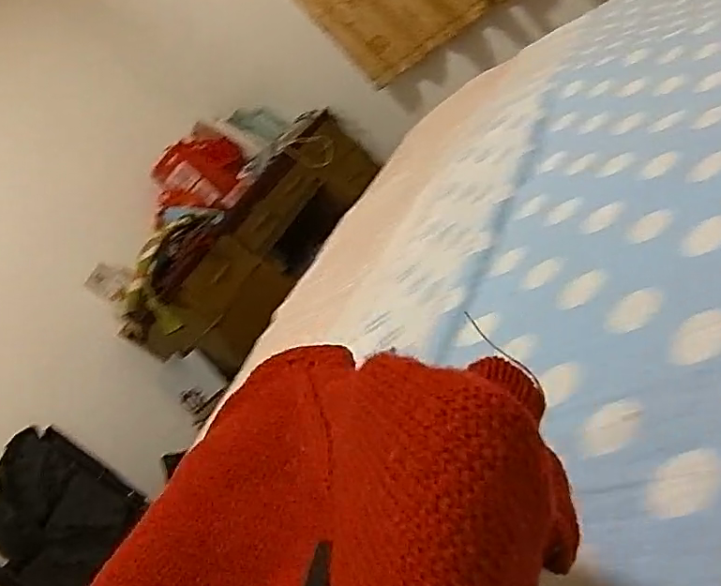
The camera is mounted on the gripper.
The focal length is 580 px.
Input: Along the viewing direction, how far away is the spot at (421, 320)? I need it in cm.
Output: Roughly 48.4 centimetres from the viewpoint.
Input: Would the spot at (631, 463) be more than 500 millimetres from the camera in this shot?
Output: No.
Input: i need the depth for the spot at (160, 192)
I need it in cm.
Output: The depth is 256.6 centimetres.
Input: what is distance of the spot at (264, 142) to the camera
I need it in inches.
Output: 104.0 inches from the camera.
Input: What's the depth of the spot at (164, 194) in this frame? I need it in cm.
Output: That's 252.3 centimetres.
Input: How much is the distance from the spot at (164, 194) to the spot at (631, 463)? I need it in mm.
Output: Close to 2580 millimetres.
